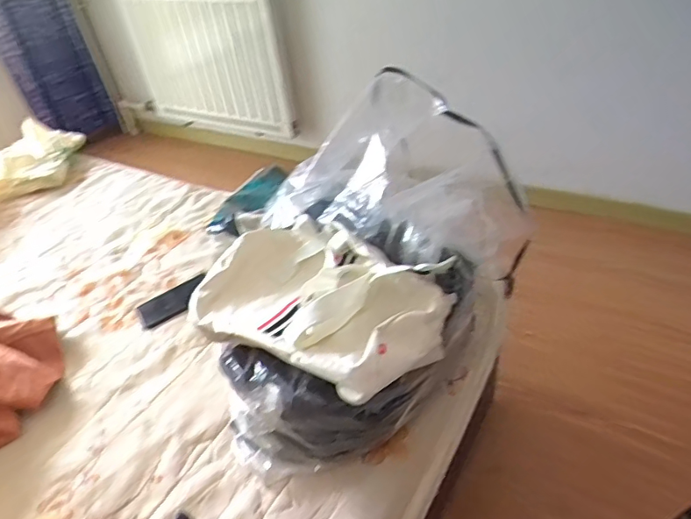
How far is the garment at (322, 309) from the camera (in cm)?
69.2
